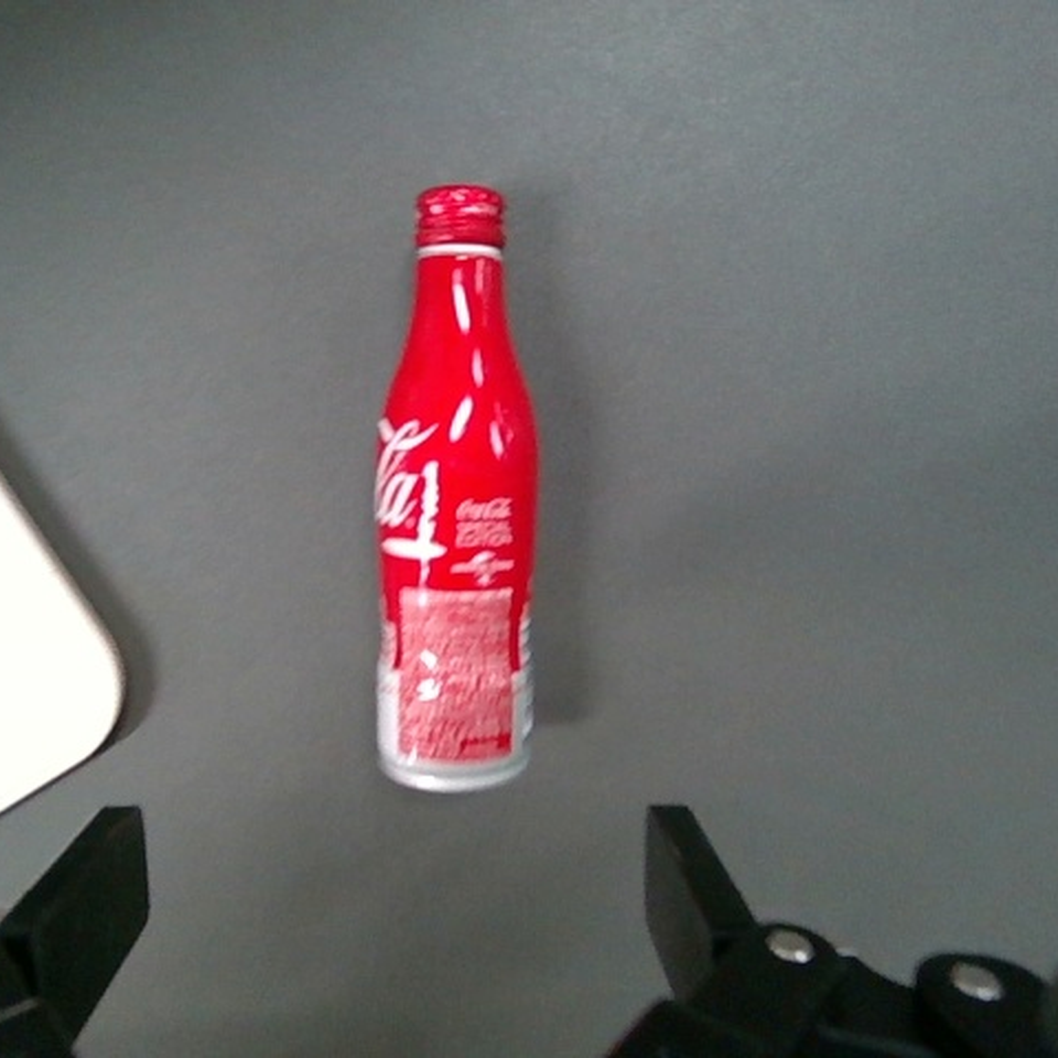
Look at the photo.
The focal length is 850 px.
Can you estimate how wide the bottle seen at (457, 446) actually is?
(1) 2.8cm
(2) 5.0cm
2
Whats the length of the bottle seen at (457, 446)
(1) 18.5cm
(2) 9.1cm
1
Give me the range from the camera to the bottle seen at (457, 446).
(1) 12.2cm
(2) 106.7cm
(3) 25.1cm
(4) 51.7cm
3
